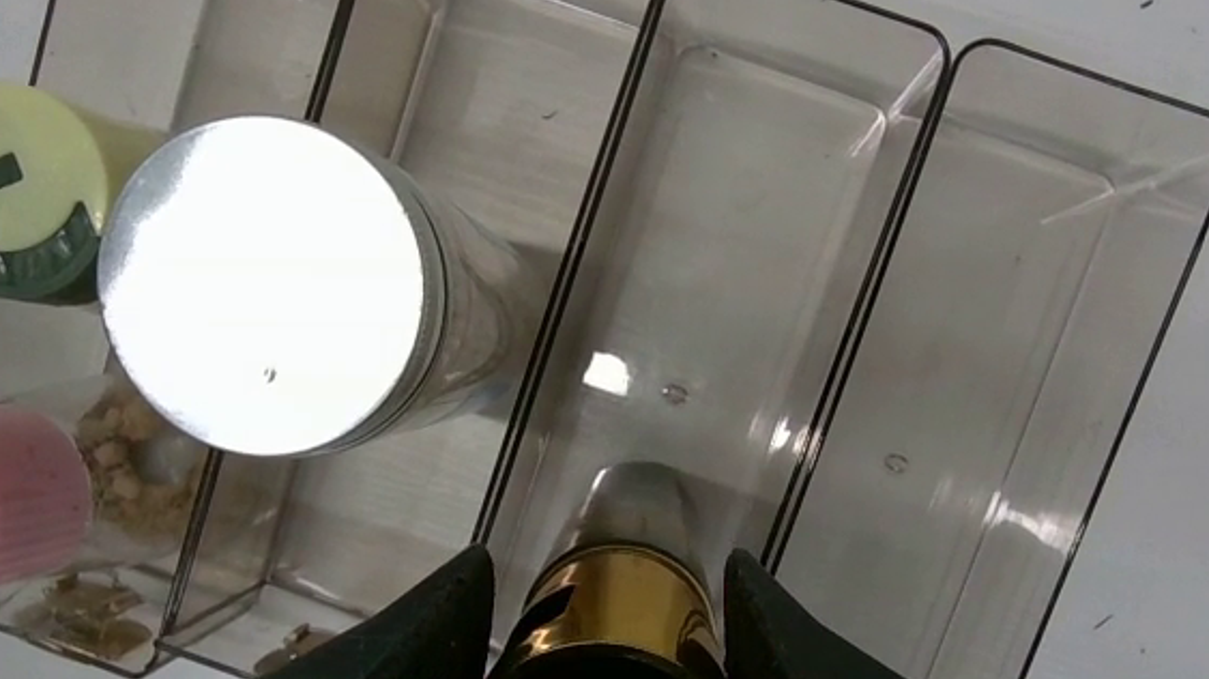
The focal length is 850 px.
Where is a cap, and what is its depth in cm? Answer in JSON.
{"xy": [11, 484], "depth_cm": 19.6}
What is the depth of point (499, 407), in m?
0.293
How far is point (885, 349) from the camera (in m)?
0.286
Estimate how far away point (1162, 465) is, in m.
0.286
